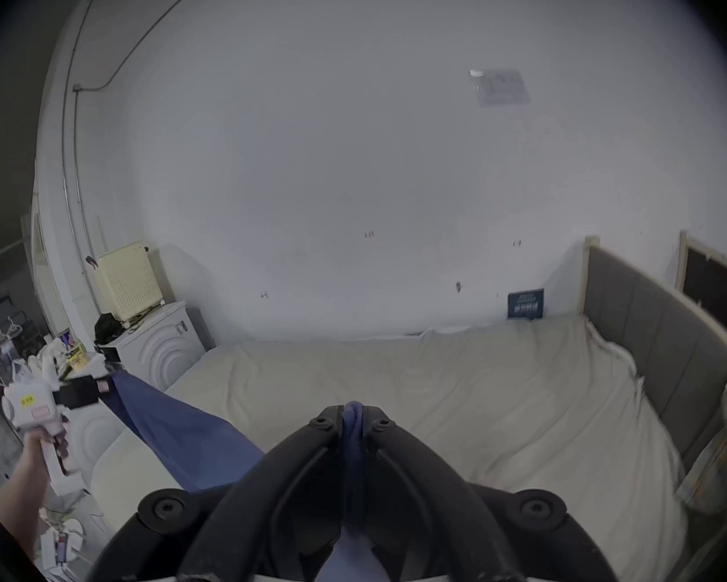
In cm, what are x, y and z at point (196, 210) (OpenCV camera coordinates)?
(-97.0, -48.2, 121.2)

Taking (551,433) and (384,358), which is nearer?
(551,433)

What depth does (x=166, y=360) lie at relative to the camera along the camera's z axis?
1.139 m

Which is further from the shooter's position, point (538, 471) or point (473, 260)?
point (473, 260)

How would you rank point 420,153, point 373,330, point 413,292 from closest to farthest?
point 420,153 → point 413,292 → point 373,330

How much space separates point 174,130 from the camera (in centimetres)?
103.7

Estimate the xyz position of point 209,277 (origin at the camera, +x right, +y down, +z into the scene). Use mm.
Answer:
(-958, -90, 1375)

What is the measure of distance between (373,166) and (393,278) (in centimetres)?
48.5

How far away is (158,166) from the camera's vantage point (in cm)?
115.5

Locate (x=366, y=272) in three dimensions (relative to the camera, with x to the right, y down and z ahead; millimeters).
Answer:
(13, -82, 1118)

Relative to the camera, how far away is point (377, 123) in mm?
863

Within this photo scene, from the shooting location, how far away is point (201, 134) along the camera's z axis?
40.27 inches

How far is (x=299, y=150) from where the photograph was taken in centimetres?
97.3

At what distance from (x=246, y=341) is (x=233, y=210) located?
76.5 centimetres

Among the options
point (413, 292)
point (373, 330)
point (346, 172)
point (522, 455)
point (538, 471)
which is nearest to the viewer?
point (538, 471)

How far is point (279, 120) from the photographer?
36.67 inches

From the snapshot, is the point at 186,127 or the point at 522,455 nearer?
the point at 522,455

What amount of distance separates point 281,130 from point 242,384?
1145 millimetres

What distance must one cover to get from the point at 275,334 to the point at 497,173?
1.380 meters

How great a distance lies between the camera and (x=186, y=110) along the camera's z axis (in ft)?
3.197

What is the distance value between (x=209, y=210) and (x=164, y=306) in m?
0.741

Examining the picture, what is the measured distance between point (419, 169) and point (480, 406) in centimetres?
85.7

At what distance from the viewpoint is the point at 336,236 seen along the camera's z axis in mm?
1087
